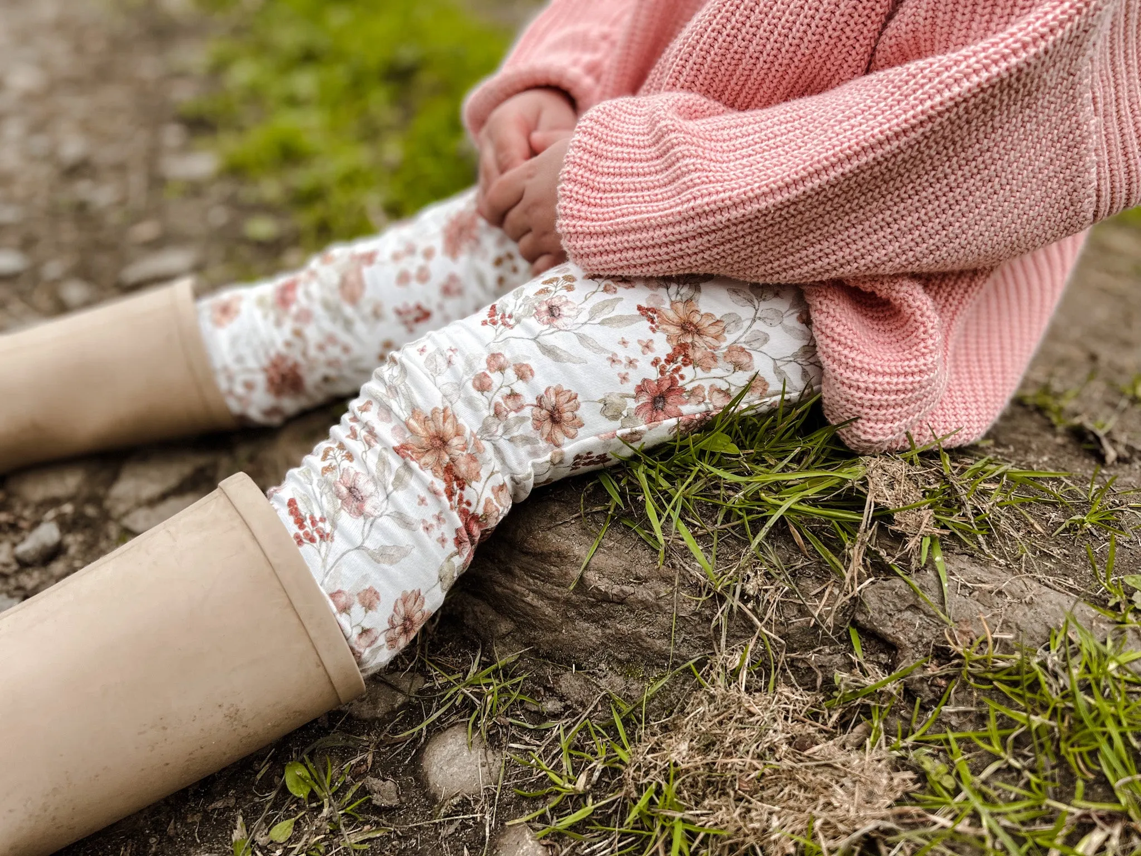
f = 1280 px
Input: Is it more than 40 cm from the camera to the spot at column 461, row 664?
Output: yes
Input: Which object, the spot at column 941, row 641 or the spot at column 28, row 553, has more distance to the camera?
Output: the spot at column 28, row 553
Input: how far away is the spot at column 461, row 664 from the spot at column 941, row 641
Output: 23.9 cm
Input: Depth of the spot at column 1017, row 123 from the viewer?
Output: 57.1 cm
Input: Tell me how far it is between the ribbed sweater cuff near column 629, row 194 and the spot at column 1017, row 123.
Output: 17.7 cm
